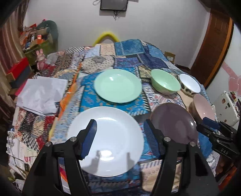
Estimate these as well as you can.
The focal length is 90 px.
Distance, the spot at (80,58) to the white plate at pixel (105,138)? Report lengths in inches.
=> I'd say 32 inches.
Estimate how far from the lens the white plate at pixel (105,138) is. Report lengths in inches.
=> I'd estimate 9 inches.
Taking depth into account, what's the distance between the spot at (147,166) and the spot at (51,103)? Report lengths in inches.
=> Around 23 inches, point to point.
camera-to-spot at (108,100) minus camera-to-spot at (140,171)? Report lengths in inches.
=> Just about 5 inches.
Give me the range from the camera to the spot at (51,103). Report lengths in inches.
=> Roughly 18 inches.
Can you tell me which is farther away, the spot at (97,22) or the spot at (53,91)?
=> The spot at (97,22), it's more distant.
